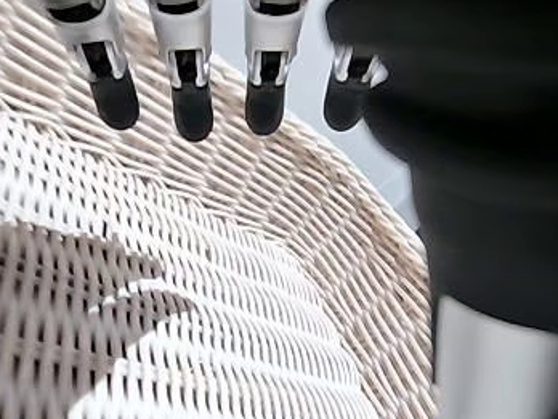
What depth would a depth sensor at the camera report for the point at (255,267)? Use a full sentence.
Looking through the camera, the point at (255,267) is about 27.0 cm away.
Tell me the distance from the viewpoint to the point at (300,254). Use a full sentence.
The picture puts the point at (300,254) at a depth of 32.1 cm.
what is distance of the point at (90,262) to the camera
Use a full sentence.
Seen from the camera, the point at (90,262) lies at a depth of 17.8 cm.
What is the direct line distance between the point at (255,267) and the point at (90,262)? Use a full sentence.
A string stretched from the point at (255,267) to the point at (90,262) would measure 11.0 cm.
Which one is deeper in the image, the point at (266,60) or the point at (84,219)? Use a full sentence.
Measured from the camera, the farther of the point at (84,219) and the point at (266,60) is the point at (84,219).
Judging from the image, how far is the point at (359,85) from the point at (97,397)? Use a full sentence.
As the crow flies, the point at (359,85) to the point at (97,397) is 11.8 cm.
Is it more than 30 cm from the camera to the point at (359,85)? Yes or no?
no
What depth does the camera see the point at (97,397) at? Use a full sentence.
In this image, the depth of the point at (97,397) is roughly 13.6 cm.
